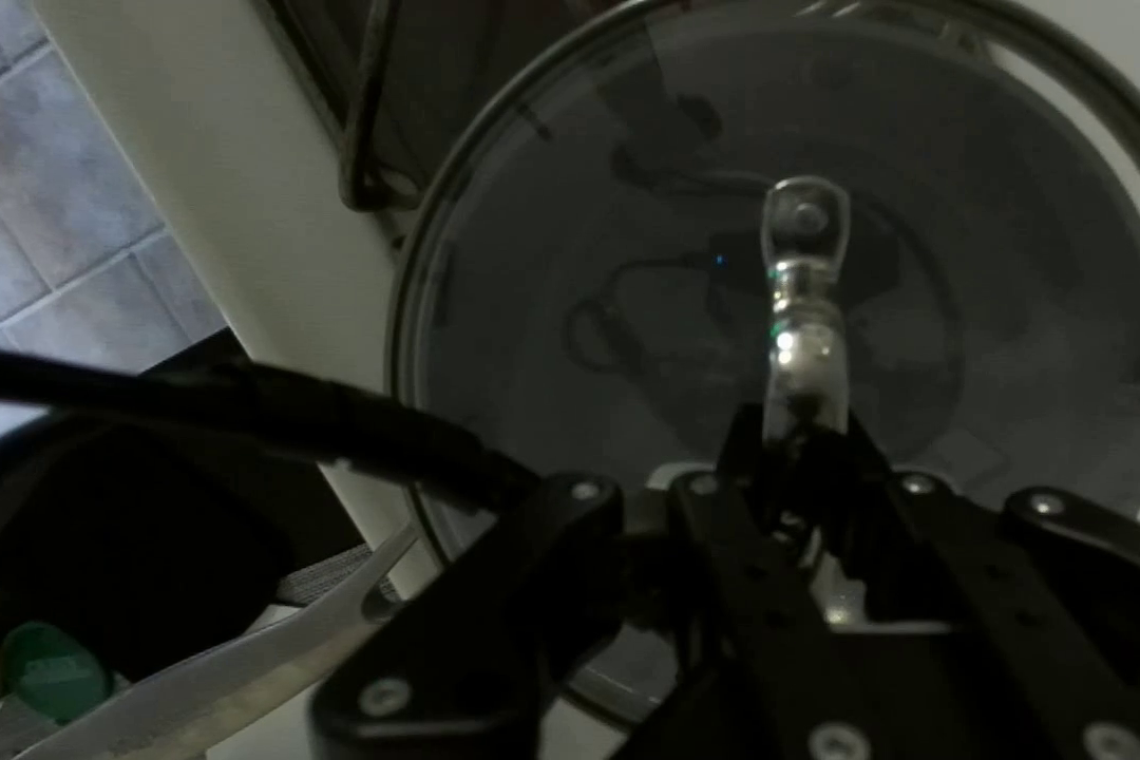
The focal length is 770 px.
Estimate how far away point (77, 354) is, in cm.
130.1
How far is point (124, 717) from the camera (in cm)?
23.3
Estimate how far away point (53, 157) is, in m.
1.19
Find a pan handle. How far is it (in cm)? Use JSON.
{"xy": [232, 671], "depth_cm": 21.0}
